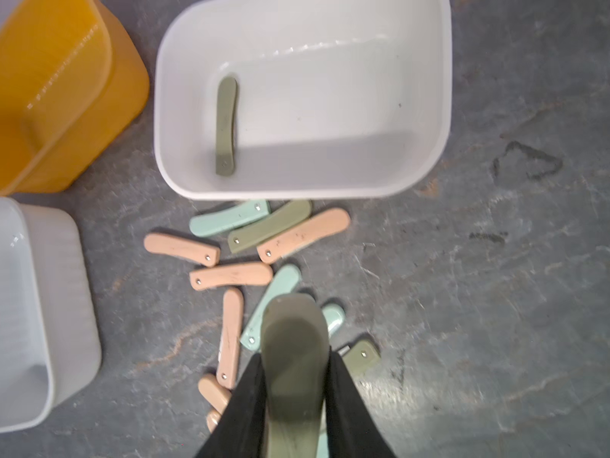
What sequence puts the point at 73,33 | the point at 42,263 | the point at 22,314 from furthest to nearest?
the point at 22,314 > the point at 73,33 > the point at 42,263

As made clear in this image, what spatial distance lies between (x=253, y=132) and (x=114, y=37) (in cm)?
17.0

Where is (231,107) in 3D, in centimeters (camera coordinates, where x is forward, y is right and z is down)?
(28.4, -8.4, -12.9)

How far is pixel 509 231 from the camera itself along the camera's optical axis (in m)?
0.228

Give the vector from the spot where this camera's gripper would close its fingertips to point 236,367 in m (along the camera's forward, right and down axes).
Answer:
(0.181, -0.071, 0.091)

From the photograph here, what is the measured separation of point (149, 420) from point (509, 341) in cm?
39.3

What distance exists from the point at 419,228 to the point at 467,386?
0.134 metres

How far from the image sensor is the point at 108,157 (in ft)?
1.060

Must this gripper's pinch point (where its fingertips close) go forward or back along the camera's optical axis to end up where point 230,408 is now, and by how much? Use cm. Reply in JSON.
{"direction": "back", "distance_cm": 2.7}

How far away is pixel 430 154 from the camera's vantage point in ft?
0.592

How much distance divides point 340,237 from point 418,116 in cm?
12.6

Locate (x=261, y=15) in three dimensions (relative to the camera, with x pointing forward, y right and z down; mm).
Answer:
(216, -38, -172)

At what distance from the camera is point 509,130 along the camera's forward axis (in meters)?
0.228

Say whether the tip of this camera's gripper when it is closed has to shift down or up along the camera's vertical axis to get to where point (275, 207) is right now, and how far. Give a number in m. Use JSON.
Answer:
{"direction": "up", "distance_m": 0.070}

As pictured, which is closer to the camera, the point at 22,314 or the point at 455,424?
the point at 455,424

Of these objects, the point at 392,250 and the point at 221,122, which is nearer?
the point at 392,250

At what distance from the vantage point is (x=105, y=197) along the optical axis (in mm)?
324

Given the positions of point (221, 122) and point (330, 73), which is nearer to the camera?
point (330, 73)

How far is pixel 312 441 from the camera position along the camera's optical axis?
86 millimetres

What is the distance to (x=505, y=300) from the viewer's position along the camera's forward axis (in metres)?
0.229

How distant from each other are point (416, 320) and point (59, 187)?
17.79 inches

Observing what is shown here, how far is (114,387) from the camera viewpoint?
12.53 inches

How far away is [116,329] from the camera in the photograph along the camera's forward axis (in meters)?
0.319

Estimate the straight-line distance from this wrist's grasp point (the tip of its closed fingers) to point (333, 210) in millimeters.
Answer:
170

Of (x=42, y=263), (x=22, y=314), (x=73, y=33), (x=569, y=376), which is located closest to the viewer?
(x=569, y=376)

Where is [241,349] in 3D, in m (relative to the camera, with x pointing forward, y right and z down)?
(0.280, -0.070, 0.123)

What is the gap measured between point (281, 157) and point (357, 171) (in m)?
0.080
